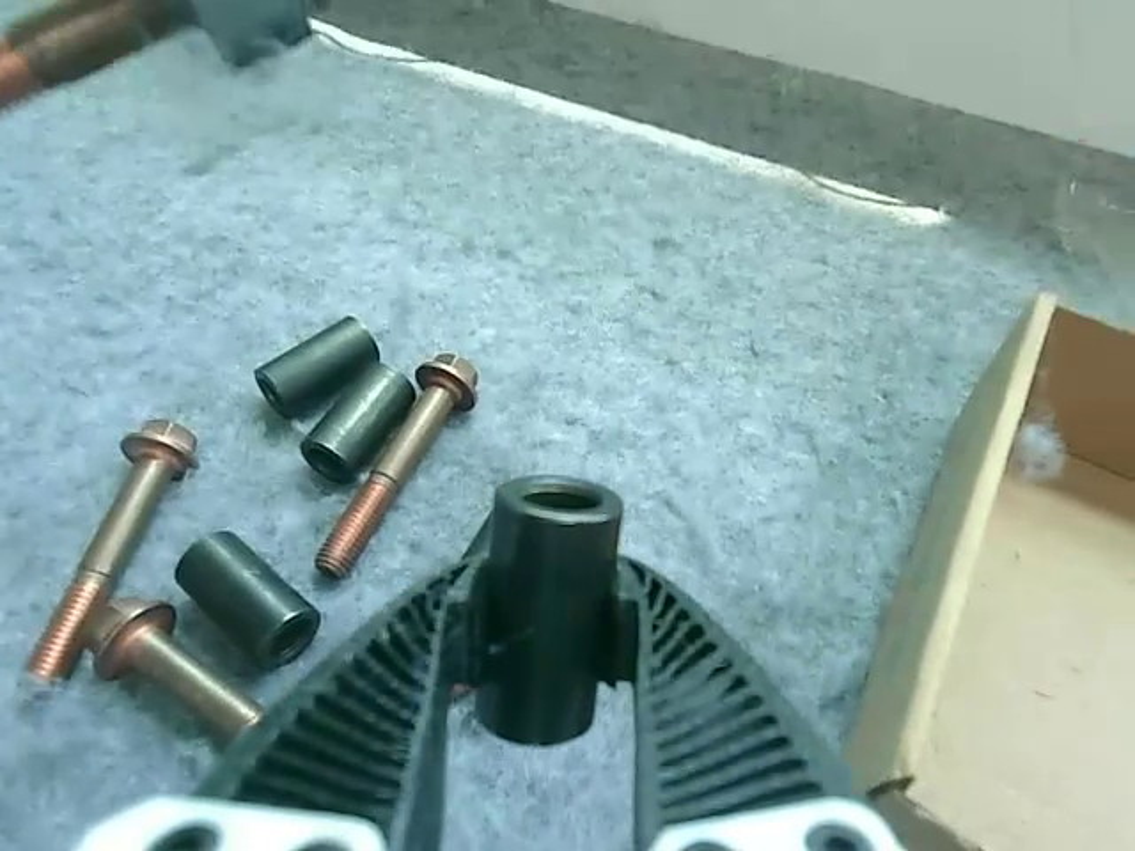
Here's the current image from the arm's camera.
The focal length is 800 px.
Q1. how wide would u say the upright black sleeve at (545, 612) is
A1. 2.1 cm

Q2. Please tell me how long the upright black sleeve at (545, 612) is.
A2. 3.9 cm

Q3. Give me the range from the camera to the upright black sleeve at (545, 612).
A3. 11.1 cm

